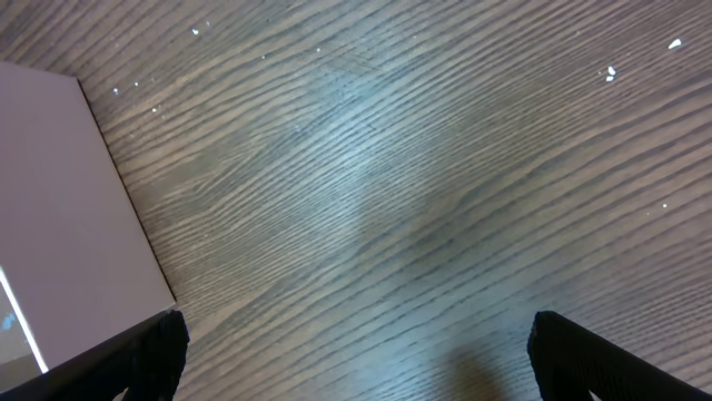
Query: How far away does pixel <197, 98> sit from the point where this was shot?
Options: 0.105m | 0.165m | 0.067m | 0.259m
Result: 0.259m
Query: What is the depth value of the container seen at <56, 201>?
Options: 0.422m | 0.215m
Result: 0.215m
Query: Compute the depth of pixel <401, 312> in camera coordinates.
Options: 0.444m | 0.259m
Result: 0.259m
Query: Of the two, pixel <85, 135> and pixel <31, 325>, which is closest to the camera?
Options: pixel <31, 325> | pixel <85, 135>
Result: pixel <31, 325>
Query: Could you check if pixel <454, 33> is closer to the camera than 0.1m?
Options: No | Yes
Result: No
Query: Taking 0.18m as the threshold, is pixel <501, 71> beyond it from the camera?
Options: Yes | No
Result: Yes
